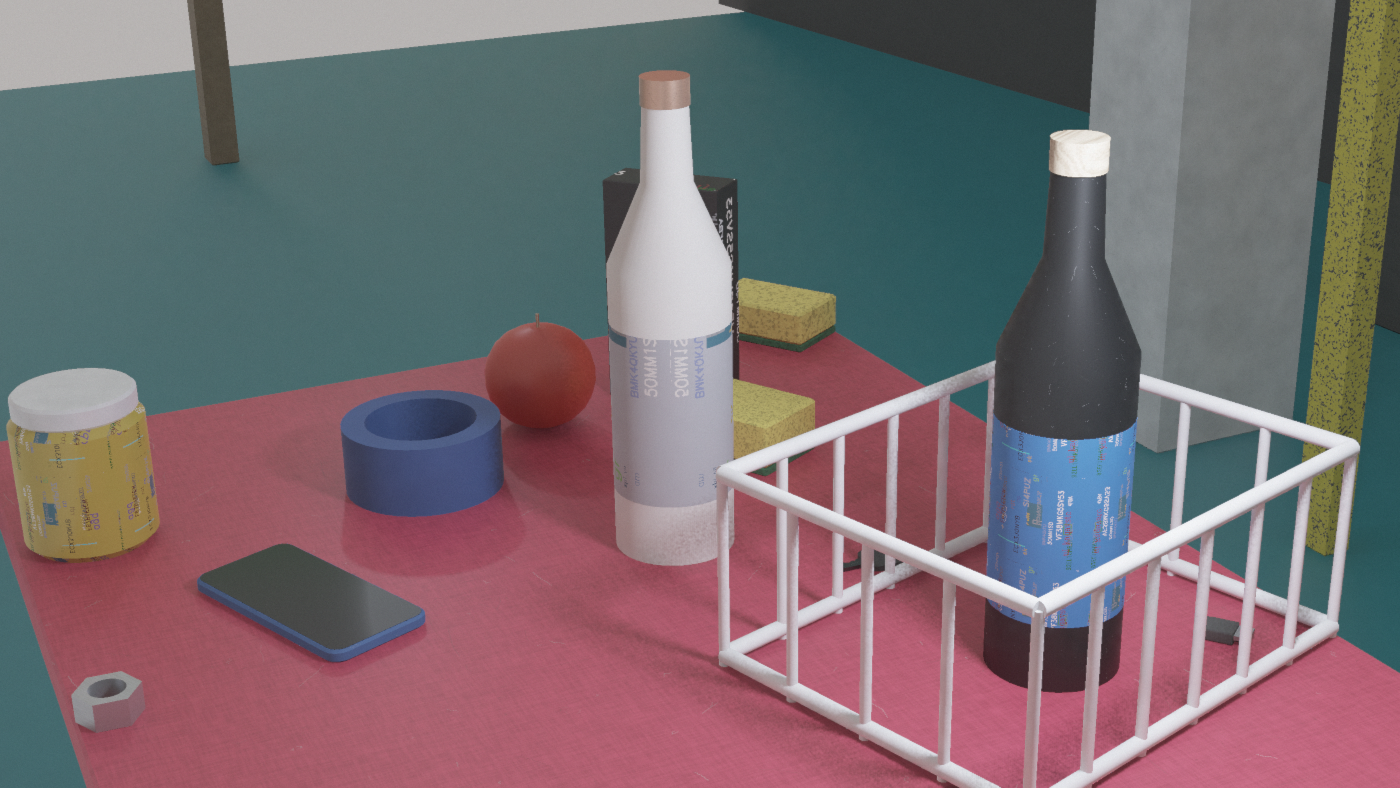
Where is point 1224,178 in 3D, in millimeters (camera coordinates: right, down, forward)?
(746, -307, 2758)

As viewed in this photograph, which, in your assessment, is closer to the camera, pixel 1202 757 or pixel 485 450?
pixel 1202 757

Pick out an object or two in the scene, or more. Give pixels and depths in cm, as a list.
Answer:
- plug (1223,630): 110.5 cm

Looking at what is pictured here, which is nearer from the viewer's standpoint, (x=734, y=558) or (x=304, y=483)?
(x=734, y=558)

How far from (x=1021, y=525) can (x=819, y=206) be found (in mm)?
3144

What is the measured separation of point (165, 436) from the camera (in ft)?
4.67

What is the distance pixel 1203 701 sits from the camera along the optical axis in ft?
3.37

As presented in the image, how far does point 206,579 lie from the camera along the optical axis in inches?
46.71

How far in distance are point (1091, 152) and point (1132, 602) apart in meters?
0.31

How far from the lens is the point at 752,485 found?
1030 mm

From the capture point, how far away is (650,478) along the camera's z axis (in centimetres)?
119.2

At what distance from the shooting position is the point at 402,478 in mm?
1275

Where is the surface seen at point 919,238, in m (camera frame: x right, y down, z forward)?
(0.443, -0.314, 3.912)

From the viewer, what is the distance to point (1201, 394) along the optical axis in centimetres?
113.6

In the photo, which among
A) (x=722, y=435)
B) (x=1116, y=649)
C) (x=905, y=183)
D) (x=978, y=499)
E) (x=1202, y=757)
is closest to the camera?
(x=1202, y=757)

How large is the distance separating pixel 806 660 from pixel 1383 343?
2476mm

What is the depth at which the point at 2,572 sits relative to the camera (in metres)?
2.58

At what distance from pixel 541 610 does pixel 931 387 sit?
0.27 meters
